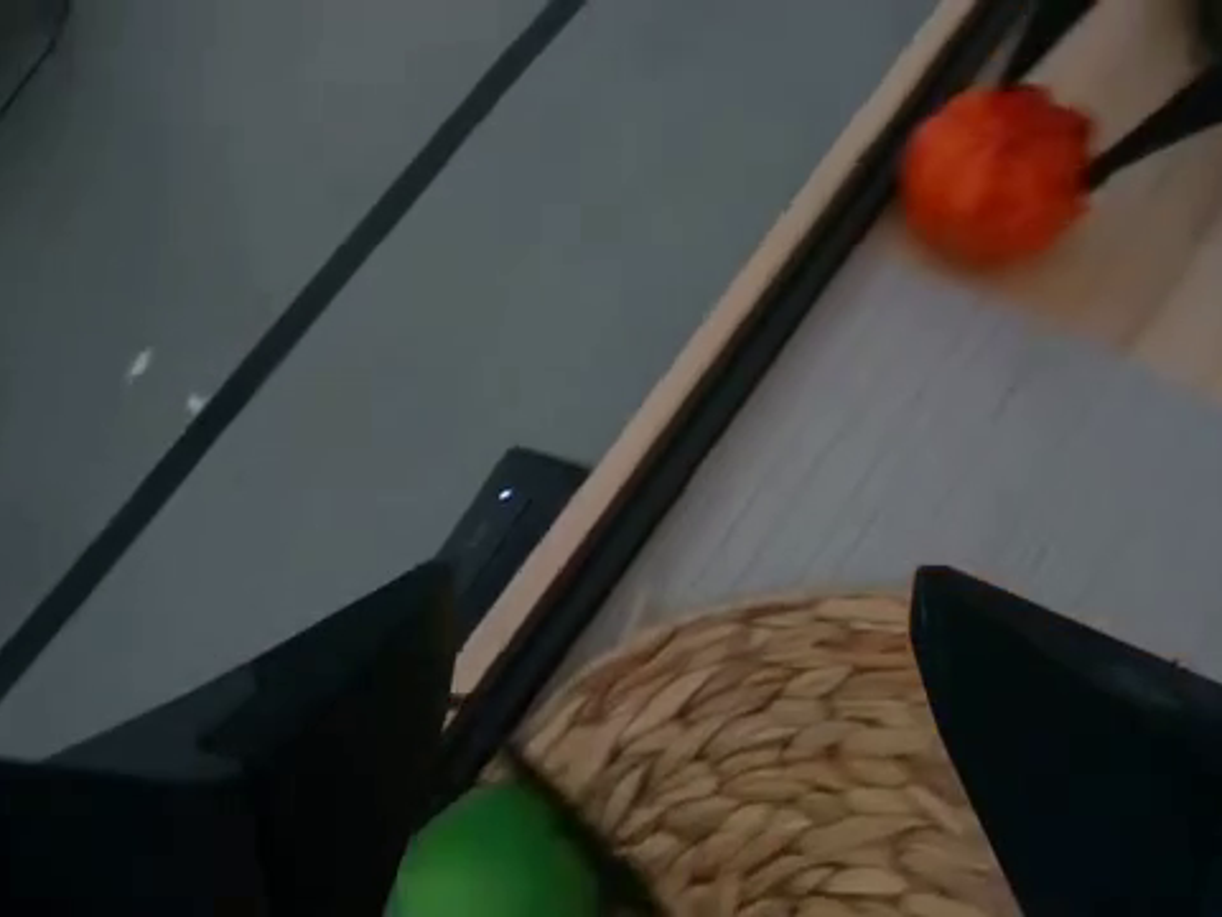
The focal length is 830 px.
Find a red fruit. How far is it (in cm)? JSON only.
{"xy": [996, 154], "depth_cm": 34.6}
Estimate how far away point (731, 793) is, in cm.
31.9
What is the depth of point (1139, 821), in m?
0.068
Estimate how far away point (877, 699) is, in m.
0.320
